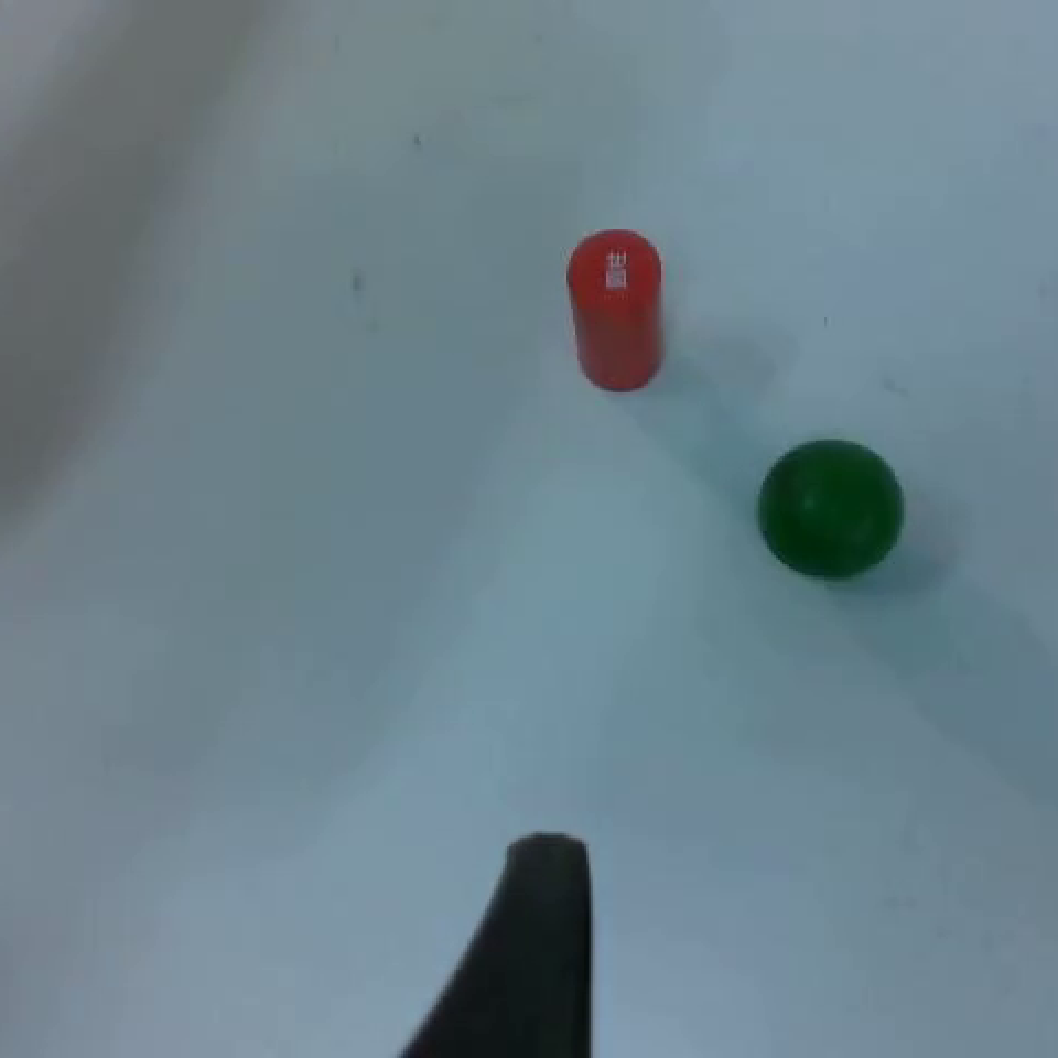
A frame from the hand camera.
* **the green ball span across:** 1.7 in
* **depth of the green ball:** 16.1 in
